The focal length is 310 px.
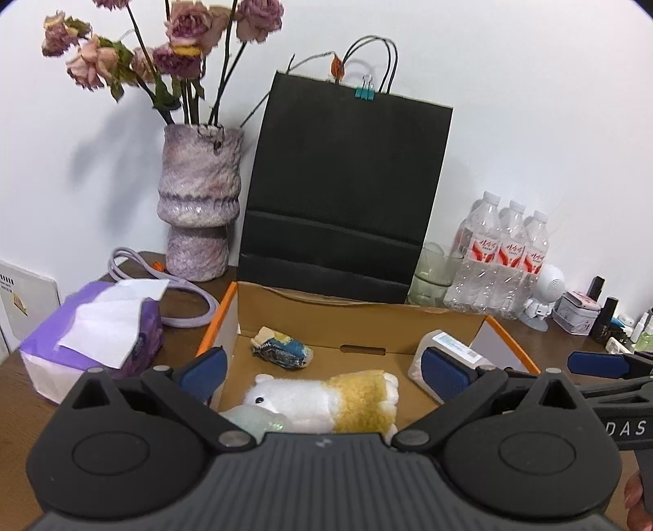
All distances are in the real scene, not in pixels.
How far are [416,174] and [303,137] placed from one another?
15.7cm

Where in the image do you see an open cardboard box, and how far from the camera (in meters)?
[363,323], 0.352 meters

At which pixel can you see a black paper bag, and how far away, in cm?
(347, 192), 39.8 cm

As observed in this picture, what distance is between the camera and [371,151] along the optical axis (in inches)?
14.86

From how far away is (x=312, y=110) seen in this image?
36.1 cm

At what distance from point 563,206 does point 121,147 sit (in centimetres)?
91.4

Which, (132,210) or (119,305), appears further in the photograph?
(132,210)

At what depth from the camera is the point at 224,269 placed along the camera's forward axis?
48.5 centimetres

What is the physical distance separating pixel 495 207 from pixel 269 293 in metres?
0.409

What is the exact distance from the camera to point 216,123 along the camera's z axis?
0.357 meters

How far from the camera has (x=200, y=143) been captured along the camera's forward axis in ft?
1.168

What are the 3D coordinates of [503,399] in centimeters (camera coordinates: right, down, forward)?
(5.6, 3.9, 7.8)

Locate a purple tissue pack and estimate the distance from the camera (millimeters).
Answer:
[94, 339], 186 millimeters

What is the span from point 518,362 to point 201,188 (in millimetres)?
456

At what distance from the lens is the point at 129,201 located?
1.663ft

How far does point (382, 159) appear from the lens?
37.9 cm

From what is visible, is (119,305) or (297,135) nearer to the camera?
(119,305)

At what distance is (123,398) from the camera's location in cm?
6.7

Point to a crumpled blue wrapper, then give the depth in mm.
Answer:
(282, 347), 310 mm

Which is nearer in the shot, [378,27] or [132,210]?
[378,27]

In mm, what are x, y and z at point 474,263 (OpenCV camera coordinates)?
(262, -20, 488)
